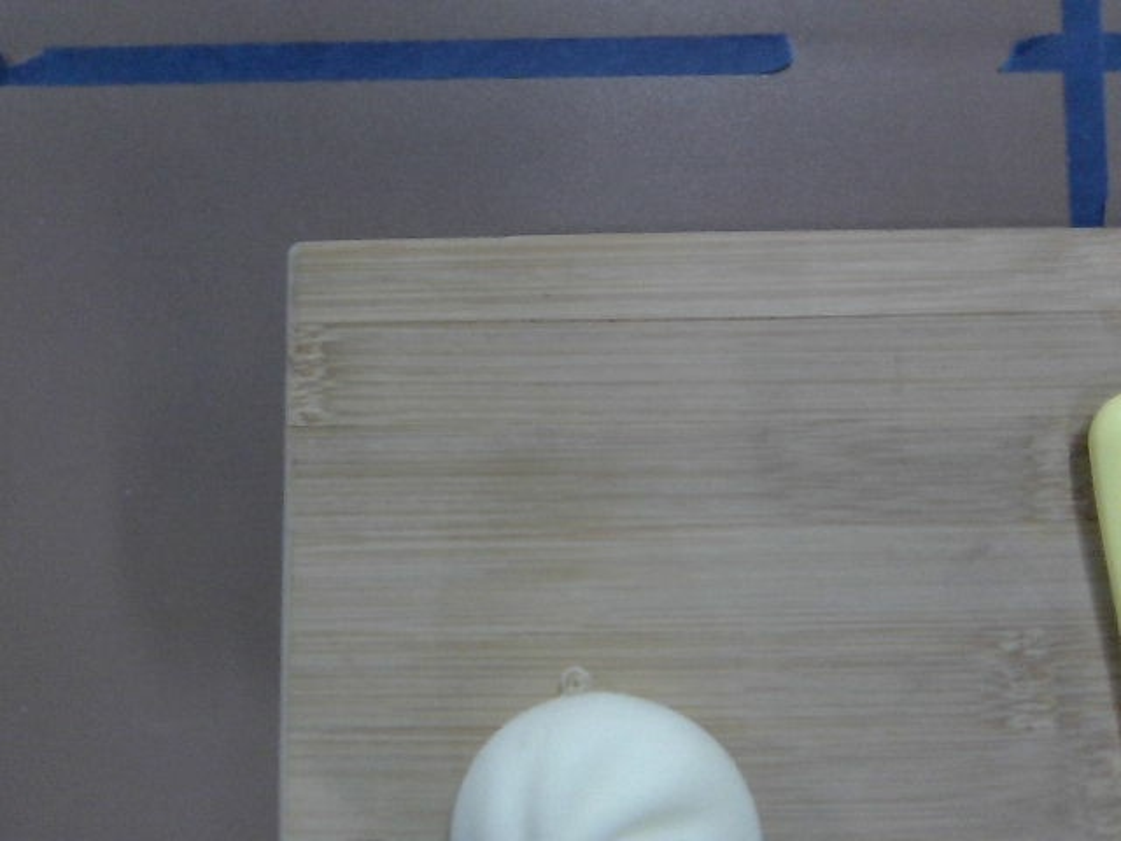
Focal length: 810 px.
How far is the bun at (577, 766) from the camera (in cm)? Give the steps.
Real size ≈ 5.3 cm
Opposite edges: (470, 766), (736, 766)
Apparent size = 736 - 470 = 266 px
Distance from the camera = focal length · real size / apparent size = 810 · 5.3 / 266 = 16.1 cm
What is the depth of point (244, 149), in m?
0.197
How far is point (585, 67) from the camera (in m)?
0.198
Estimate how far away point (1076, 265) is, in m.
0.179
